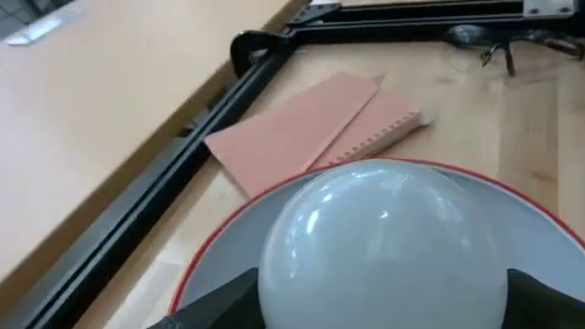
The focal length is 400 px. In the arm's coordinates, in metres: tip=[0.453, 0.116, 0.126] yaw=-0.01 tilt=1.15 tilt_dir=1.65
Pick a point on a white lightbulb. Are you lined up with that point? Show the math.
White lightbulb: pixel (382, 283)
Going straight down, the gripper lands at: (382, 288)
Offset right in the picture ≈ 0.002 m
Offset up in the picture ≈ -0.015 m
Picture right, in the arm's axes = (cos(yaw), sin(yaw)) = (cos(-0.01), sin(-0.01)) = (1.000, -0.010)
Picture up, in the arm's axes = (-sin(yaw), cos(yaw)) = (0.010, 1.000)
Move = offset right × picture right + offset up × picture up = 0.002 × (1.000, -0.010) + (-0.015) × (0.010, 1.000) = (0.002, -0.015) m
Target = tip + move = (0.453, 0.116) + (0.002, -0.015) = (0.455, 0.101) m
Distance to move = √(0.002² + (-0.015)²) = 0.015 m
Lined up (within 0.02 m)? 0.015 < 0.02, so yes
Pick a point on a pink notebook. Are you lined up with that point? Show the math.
Pink notebook: pixel (316, 125)
Going straight down, the gripper lands at: (382, 288)
Offset right in the picture ≈ -0.060 m
Offset up in the picture ≈ 0.271 m
Picture right, in the arm's axes = (cos(yaw), sin(yaw)) = (cos(-0.01), sin(-0.01)) = (1.000, -0.010)
Picture up, in the arm's axes = (-sin(yaw), cos(yaw)) = (0.010, 1.000)
Move = offset right × picture right + offset up × picture up = -0.060 × (1.000, -0.010) + 0.271 × (0.010, 1.000) = (-0.057, 0.272) m
Target = tip + move = (0.453, 0.116) + (-0.057, 0.272) = (0.396, 0.388) m
Distance to move = √((-0.057)² + 0.272²) = 0.278 m
Lined up (within 0.02 m)? 0.278 ≥ 0.02, so no
